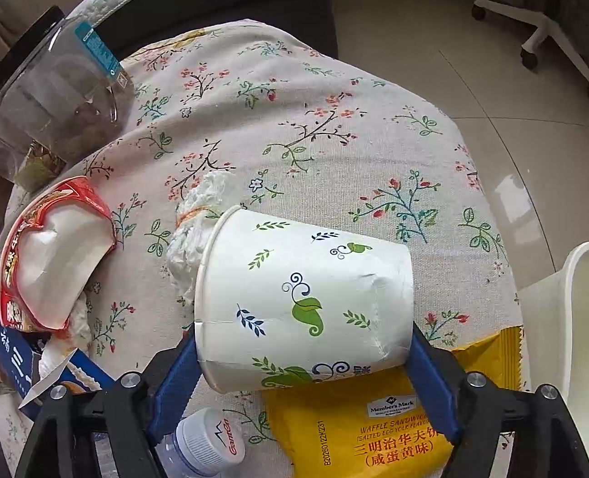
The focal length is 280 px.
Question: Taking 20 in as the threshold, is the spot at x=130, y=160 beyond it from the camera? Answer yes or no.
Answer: no

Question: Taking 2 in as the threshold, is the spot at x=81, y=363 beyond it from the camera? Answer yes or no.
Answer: yes

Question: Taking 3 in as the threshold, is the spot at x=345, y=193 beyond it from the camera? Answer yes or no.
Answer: yes

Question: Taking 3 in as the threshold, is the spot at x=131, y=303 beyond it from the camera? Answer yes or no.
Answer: yes

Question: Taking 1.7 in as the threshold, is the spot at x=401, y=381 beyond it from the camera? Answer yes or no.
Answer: yes

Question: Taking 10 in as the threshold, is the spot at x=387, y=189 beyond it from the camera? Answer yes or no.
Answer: no

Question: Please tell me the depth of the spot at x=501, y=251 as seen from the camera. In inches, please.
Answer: 5.1 in

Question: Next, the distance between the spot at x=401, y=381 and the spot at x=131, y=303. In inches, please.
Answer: 6.5 in

